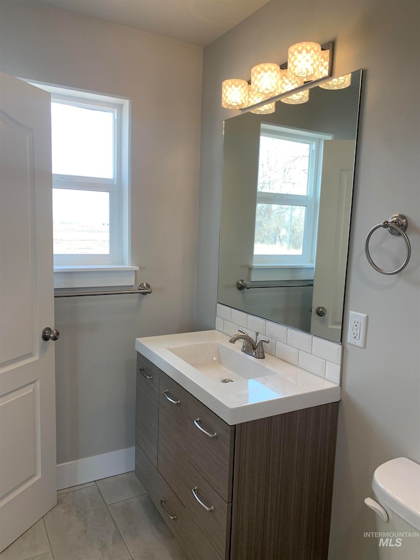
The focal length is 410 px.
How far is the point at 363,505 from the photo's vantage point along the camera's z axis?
58.5 inches

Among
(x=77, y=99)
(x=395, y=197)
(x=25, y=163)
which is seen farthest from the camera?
(x=77, y=99)

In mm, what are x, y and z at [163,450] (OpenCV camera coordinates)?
(-214, 787, 1882)

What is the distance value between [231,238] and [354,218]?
2.81 ft

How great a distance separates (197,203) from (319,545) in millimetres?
1857

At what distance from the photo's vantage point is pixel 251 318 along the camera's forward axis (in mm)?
2074

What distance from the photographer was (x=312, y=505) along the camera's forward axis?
157cm

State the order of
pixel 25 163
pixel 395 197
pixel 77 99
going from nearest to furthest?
pixel 395 197, pixel 25 163, pixel 77 99

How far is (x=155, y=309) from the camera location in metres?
2.47

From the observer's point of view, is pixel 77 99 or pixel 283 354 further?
pixel 77 99

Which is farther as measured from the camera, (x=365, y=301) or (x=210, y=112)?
(x=210, y=112)

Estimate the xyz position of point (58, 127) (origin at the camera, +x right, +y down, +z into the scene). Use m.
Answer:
(-0.82, -0.82, 2.19)

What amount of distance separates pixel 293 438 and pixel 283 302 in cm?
61

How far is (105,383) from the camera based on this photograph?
2.38 m

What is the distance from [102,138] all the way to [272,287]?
4.24 ft

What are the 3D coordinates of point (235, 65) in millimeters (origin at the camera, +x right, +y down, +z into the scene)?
(136, -1127, 2133)

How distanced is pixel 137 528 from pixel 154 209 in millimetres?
1689

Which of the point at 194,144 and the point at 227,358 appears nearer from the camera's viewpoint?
the point at 227,358

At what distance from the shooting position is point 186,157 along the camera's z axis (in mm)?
2459

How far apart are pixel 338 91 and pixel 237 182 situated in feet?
2.47

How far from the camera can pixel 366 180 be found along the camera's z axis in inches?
56.4

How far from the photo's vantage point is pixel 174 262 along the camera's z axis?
250 cm

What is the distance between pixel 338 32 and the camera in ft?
4.98
